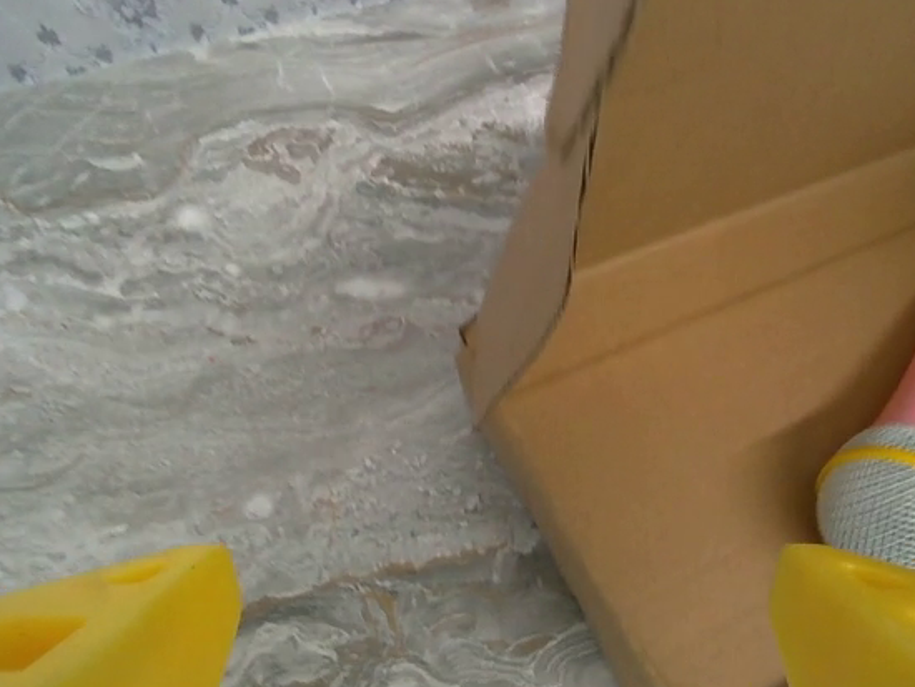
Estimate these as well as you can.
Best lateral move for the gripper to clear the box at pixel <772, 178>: left.
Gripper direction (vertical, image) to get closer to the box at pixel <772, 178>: up.
